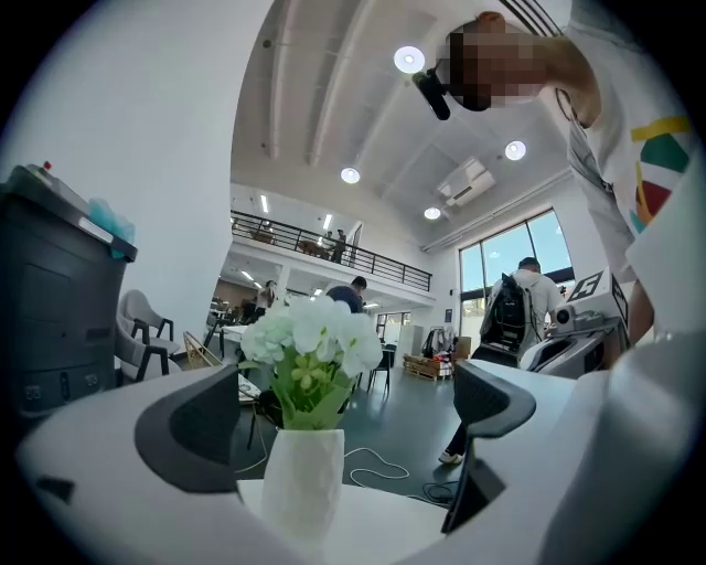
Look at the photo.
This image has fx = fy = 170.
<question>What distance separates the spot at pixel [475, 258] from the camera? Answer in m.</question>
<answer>Approx. 5.135 metres</answer>
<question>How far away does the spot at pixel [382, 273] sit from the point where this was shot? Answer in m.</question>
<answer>Approx. 6.025 metres</answer>
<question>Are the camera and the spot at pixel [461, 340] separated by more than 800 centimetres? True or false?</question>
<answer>False</answer>
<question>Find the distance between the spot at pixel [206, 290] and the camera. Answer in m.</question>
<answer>Approx. 2.111 metres</answer>
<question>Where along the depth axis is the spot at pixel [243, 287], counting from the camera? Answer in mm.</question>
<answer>Approx. 7102 millimetres</answer>
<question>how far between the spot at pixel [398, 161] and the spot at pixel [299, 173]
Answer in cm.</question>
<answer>Approx. 347.2 centimetres</answer>
